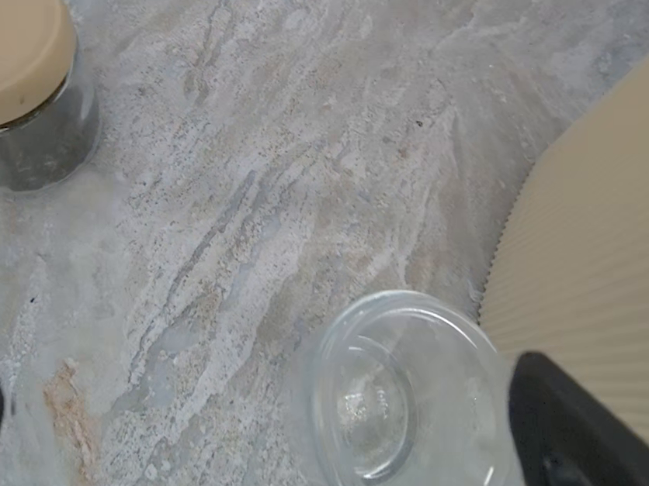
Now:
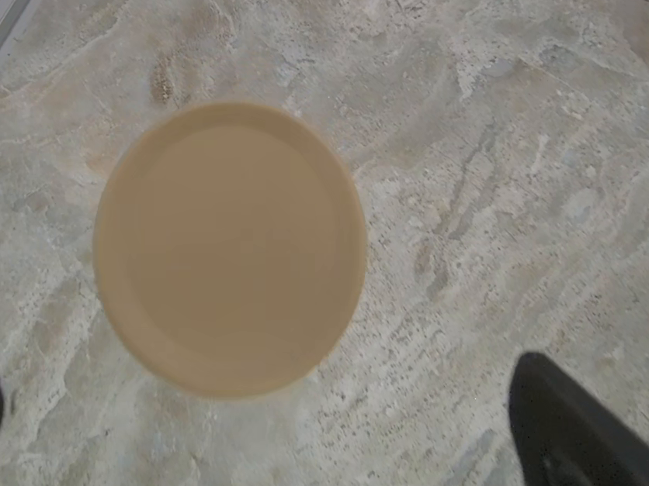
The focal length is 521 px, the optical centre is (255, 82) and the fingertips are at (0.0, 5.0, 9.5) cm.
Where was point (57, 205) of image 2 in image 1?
out of view
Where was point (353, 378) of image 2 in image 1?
[150, 170]
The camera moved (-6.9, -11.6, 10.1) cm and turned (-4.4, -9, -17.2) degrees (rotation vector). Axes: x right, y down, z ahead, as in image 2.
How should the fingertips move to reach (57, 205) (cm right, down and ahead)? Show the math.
In image 1: out of view, so can't triangulate
Depth ≈ 26.1 cm
Right of the camera ≈ -9.9 cm
Down from the camera ≈ 5.7 cm
Offset = (right, down, depth) − fingertips = (-9.9, 5.7, 26.1) − (0.0, 5.0, 9.5) = (-9.9, 0.7, 16.6) cm
Between the fingers? no
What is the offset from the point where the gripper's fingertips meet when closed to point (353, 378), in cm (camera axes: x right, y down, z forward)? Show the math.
In image 1: (150, 170)
Lens distortion: small
Without the rotation = (150, 170) rotated by (4.4, 9, 17.2) degrees = (218, 107)
Shift in y = 107 − 378 = -271 px
Pixels from centre = 107 − 82 = 25 px
Depth = (focal length × move down − pixels from centre × move ahead) ÷ shift = (521 × (-11.6) − 25 × 10.1) ÷ (-271) = (-6043.6 − 252.5) ÷ (-271) = -6296.1 ÷ (-271) = 23.2 cm
Right of the camera ≈ 4.4 cm
Down from the camera ≈ 12.3 cm
Offset = (right, down, depth) − fingertips = (4.4, 12.3, 23.2) − (0.0, 5.0, 9.5) = (4.4, 7.3, 13.7) cm
Between the fingers? no
